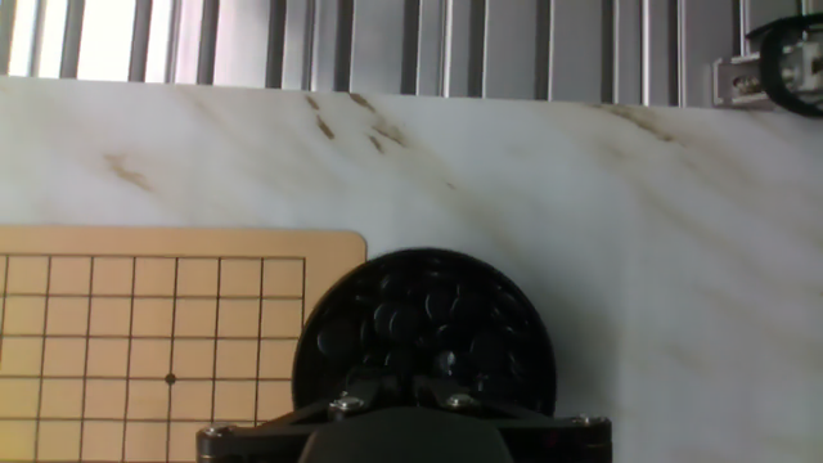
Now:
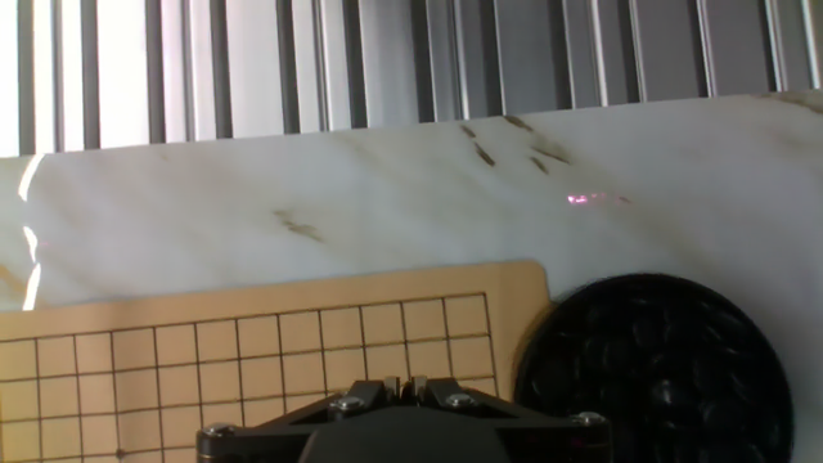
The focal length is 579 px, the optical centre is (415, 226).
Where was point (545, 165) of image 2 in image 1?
[382, 144]
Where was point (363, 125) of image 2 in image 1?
[209, 82]
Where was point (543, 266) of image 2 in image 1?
[365, 239]
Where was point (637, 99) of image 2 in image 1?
[478, 94]
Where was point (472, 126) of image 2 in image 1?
[317, 99]
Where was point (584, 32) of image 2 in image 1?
[435, 23]
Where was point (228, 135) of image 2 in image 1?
[72, 74]
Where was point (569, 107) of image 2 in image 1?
[412, 92]
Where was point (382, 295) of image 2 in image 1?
[202, 249]
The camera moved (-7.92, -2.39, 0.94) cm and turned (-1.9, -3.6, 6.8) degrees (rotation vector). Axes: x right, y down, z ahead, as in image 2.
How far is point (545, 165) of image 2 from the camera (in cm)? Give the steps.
In image 1: (382, 144)
Lens distortion: small
Without the rotation = (382, 144) rotated by (1.9, 3.6, -6.8) degrees = (408, 127)
Parallax in x = 408 − 545 = -137 px
Pixels from centre = 408 − 415 = -7 px
Depth = (focal length × move right − pixels from centre × move ahead) ÷ parallax = (579 × (-7.92) − (-7) × 0.94) ÷ (-137) = (-4585.68 − (-6.58)) ÷ (-137) = -4579.1 ÷ (-137) = 33.4 cm
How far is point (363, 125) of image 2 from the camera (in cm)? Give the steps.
In image 1: (209, 82)
Lens distortion: small
Without the rotation = (209, 82) rotated by (1.9, 3.6, -6.8) degrees = (231, 88)
Parallax in x = 231 − 363 = -132 px
Pixels from centre = 231 − 415 = -184 px
Depth = (focal length × move right − pixels from centre × move ahead) ÷ parallax = (579 × (-7.92) − (-184) × 0.94) ÷ (-132) = (-4585.68 − (-172.96)) ÷ (-132) = -4412.72 ÷ (-132) = 33.4 cm
